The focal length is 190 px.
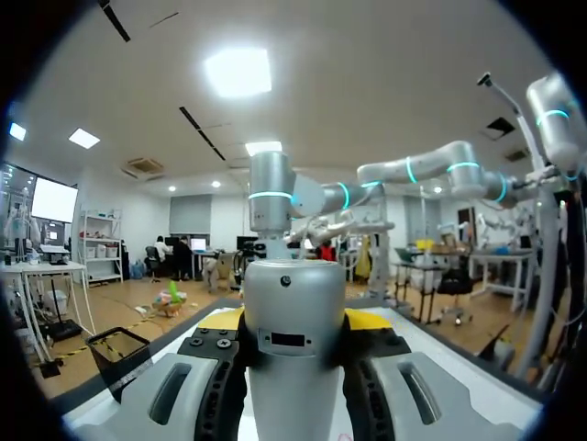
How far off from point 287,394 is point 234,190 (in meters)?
5.205

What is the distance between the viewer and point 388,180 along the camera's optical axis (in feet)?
2.234

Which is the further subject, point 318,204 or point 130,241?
point 130,241

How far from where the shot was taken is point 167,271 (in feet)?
13.705

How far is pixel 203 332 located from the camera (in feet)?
0.234

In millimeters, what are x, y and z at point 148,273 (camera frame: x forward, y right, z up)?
(3934, -3980, -1230)

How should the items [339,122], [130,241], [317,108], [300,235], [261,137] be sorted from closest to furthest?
[300,235] → [317,108] → [339,122] → [261,137] → [130,241]

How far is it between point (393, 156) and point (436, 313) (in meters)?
2.886

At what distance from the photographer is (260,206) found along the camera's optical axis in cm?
40.7

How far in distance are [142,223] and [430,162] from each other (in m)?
5.756

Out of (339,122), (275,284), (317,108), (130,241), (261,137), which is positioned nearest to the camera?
(275,284)

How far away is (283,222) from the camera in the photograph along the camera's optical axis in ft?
1.366

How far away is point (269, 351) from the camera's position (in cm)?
7.2

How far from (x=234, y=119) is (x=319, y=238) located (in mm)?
1985

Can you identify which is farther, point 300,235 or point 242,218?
point 242,218

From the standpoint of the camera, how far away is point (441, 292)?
1.748 metres

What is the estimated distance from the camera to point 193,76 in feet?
4.427

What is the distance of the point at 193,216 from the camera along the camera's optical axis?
15.656 ft

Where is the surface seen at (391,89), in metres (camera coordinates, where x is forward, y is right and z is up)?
(1.613, 1.060, 1.562)

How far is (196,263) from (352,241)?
426.6 centimetres

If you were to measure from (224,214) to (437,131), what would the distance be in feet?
16.528

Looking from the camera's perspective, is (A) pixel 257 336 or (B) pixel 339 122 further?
(B) pixel 339 122

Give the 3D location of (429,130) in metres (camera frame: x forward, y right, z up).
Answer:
(2.215, 2.033, 1.496)
